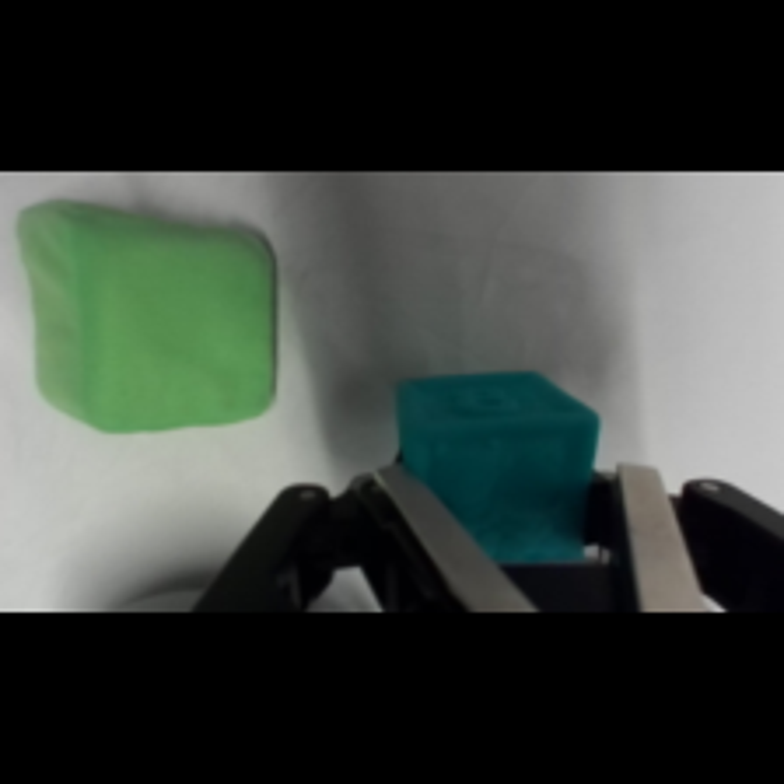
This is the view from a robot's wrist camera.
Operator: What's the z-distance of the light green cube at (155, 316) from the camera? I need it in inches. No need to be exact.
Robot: 6 inches
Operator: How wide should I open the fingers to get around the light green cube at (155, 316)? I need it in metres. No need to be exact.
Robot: 0.09 metres
